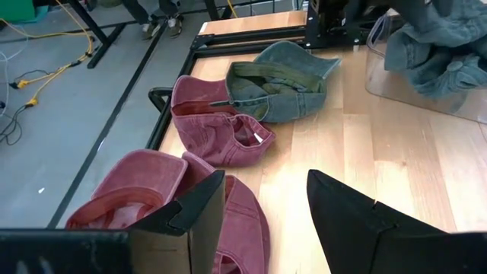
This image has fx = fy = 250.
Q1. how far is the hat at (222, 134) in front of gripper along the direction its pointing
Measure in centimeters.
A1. 36 centimeters

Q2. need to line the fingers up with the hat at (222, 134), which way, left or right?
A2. Left

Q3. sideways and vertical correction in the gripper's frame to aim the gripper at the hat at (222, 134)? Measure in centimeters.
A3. 6 centimeters to the left; 10 centimeters down

